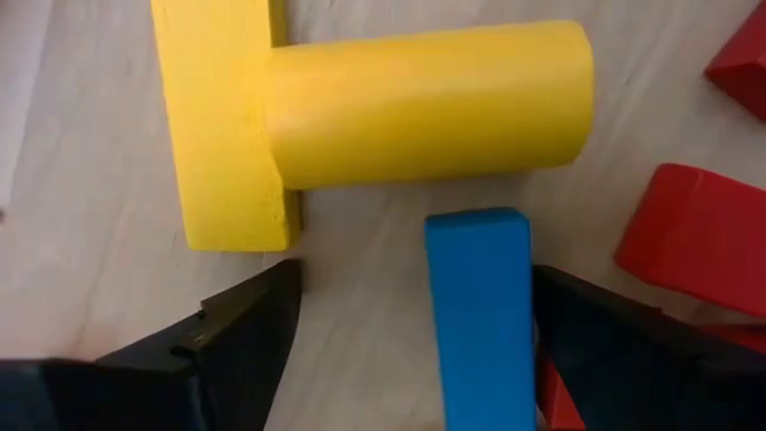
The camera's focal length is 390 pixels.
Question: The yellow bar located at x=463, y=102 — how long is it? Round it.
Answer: 6 centimetres.

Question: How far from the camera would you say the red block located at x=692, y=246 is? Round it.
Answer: 8 centimetres.

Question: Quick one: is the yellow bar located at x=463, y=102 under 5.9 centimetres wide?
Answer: Yes.

